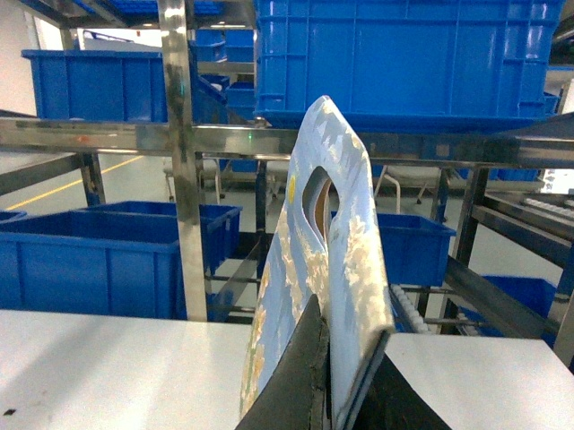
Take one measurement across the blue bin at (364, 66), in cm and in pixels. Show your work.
Actual span ≈ 39.5 cm
Edges: (257, 66), (546, 66)
Apparent span = 546 - 257 = 289 px
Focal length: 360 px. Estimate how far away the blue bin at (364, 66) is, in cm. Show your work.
Depth = focal length × actual span / apparent span = 360 × 39.5 / 289 = 49.2 cm
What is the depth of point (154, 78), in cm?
81.8
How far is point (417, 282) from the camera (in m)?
1.073
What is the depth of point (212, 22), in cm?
111.0
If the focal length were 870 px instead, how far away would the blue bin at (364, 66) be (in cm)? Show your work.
Depth = focal length × actual span / apparent span = 870 × 39.5 / 289 = 118.9 cm
